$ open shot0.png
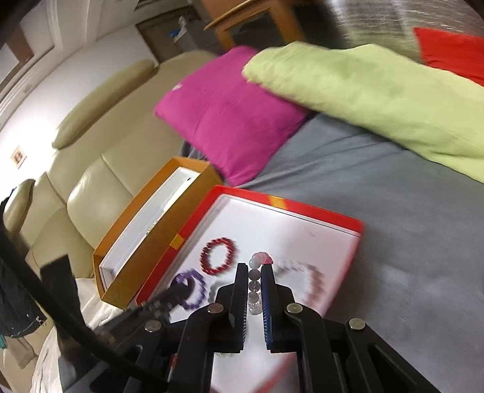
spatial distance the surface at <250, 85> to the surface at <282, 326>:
17.5 inches
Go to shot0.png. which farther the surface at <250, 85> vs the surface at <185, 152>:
the surface at <185, 152>
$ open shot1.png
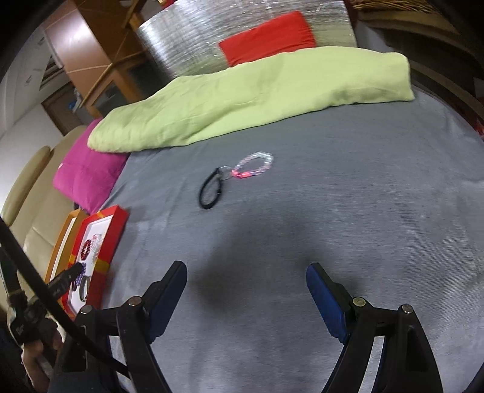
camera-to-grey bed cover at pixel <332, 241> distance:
5.9 inches
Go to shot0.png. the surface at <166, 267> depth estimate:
12.5 inches
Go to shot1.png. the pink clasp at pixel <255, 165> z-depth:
9.9 inches
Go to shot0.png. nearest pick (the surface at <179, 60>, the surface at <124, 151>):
the surface at <124, 151>
